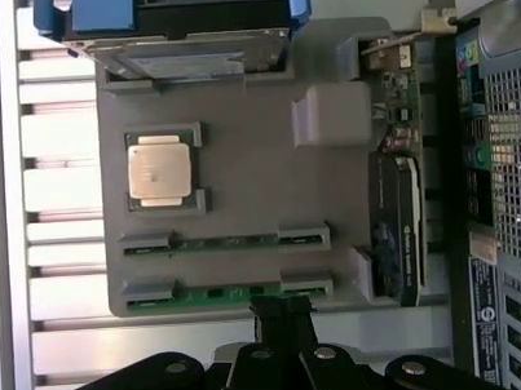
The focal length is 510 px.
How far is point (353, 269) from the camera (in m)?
0.362
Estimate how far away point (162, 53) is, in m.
0.254
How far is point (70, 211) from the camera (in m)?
0.374
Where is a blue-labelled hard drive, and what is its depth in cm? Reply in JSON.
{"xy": [160, 32], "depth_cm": 22.3}
